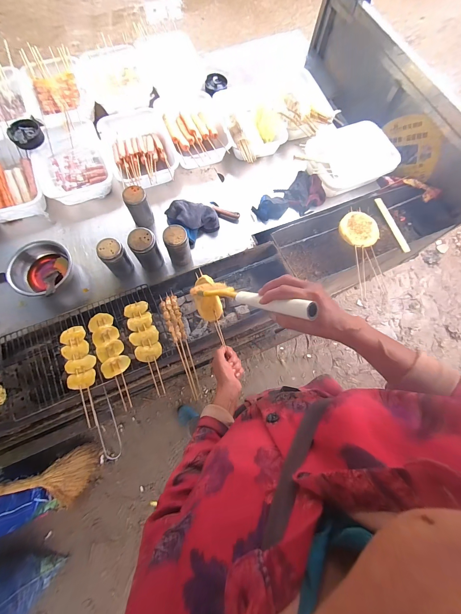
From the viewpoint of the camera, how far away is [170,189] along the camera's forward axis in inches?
33.52

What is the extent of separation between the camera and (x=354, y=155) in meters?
0.806

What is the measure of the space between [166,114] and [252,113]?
289mm

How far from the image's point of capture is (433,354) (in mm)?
1493

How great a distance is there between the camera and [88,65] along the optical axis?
0.845 metres

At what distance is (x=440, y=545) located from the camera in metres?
0.066

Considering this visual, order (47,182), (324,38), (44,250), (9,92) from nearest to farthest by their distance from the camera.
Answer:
(44,250)
(47,182)
(9,92)
(324,38)

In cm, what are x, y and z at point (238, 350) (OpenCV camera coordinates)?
(2.8, 16.0, 91.7)

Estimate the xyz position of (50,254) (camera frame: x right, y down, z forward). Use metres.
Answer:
(-0.480, -0.140, 0.668)

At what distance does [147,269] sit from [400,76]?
1003 mm

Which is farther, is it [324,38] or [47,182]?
[324,38]

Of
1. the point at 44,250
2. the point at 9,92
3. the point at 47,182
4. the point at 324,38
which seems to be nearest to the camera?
the point at 44,250

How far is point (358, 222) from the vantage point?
760 millimetres

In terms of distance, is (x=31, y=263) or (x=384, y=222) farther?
(x=384, y=222)

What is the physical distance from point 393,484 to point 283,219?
2.577ft

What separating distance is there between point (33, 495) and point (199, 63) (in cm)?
174.6

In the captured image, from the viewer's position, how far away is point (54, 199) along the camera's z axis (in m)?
0.744

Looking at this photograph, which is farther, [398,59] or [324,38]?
[324,38]

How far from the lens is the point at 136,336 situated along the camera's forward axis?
2.071 ft

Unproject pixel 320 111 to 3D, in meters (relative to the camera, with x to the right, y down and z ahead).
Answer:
(0.297, -0.647, 0.831)

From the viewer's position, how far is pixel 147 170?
2.459 ft

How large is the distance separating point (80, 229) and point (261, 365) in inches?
42.17

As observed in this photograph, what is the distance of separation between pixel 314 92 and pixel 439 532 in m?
1.147
